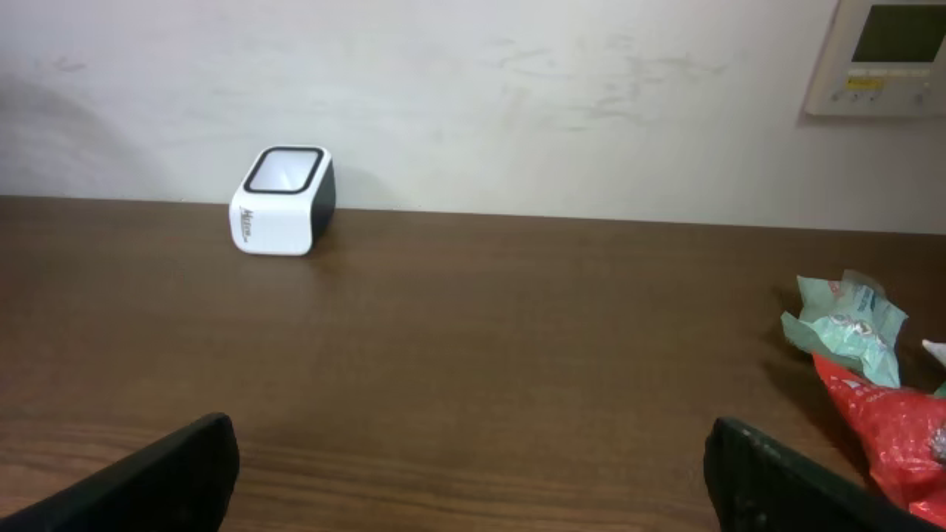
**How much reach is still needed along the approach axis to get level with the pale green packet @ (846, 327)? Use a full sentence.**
The pale green packet @ (846, 327) lies ahead of the gripper tips, along the gripper axis, by 0.231 m.

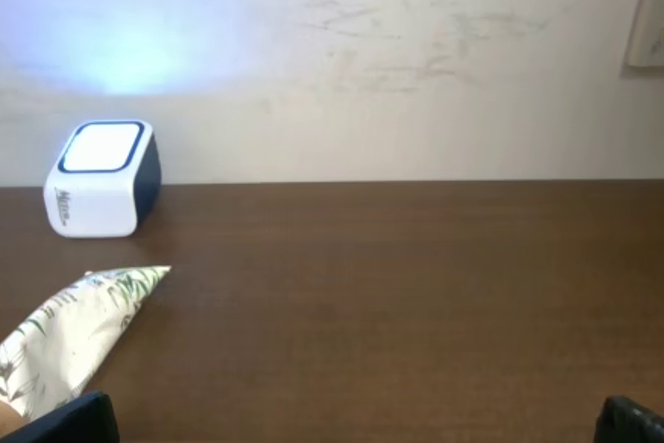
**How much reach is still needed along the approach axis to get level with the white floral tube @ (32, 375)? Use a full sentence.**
The white floral tube @ (32, 375) lies ahead of the gripper tips, along the gripper axis, by 0.145 m.

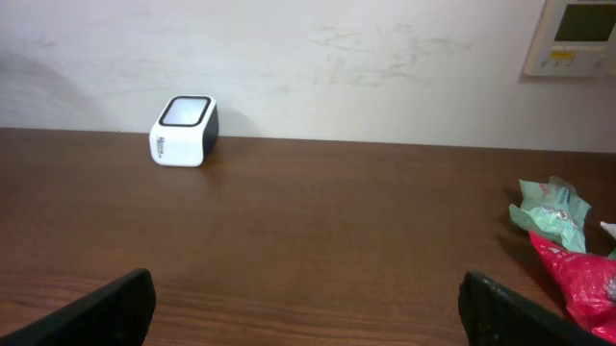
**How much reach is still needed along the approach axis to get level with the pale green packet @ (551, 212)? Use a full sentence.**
The pale green packet @ (551, 212) lies ahead of the gripper tips, along the gripper axis, by 0.231 m.

